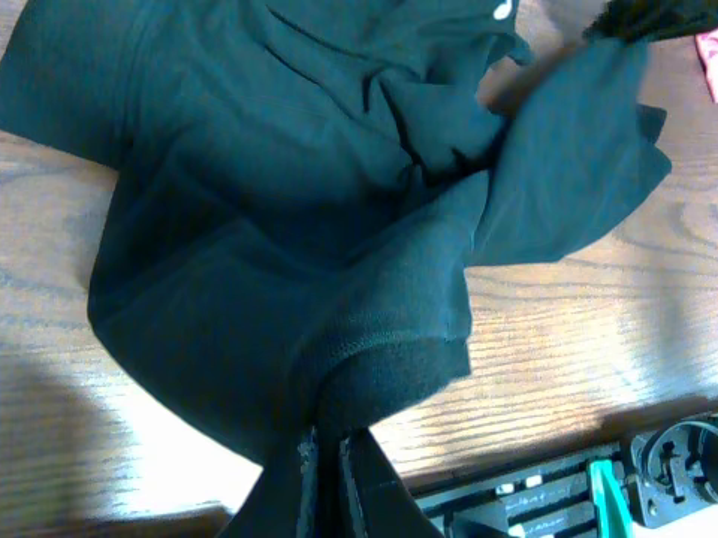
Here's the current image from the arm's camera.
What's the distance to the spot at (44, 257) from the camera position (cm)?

24.0 cm

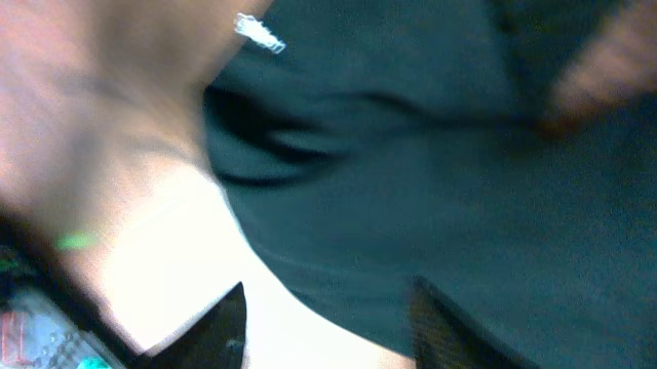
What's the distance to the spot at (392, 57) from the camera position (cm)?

22.8 cm

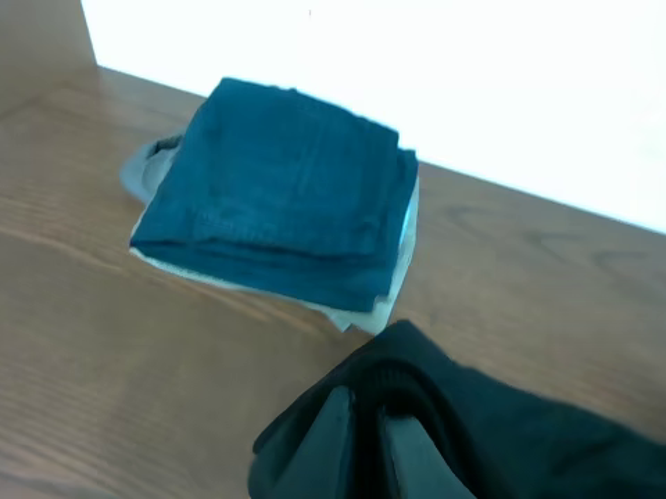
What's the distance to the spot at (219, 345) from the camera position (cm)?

42.9 cm

